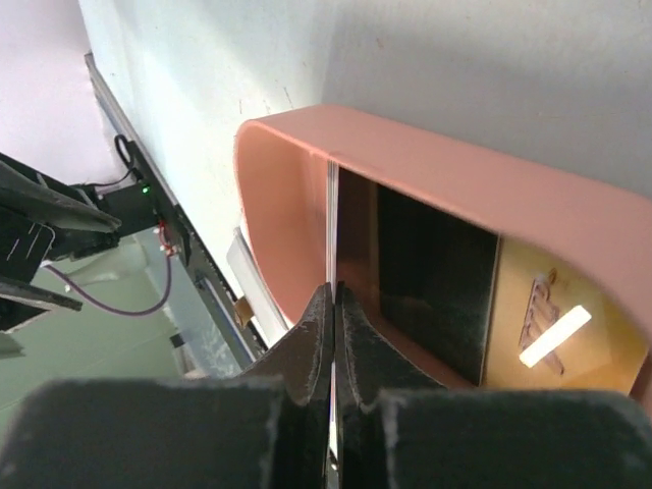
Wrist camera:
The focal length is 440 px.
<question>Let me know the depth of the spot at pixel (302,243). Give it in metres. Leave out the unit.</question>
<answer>0.234</answer>
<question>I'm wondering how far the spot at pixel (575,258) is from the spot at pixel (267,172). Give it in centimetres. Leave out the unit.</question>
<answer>15.5</answer>
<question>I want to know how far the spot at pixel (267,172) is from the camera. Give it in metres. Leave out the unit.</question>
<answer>0.210</answer>
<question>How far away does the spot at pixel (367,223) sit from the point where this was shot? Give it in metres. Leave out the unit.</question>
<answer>0.178</answer>
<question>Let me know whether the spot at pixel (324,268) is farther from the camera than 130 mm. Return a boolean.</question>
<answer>True</answer>
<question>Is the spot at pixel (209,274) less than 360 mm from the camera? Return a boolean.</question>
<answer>False</answer>
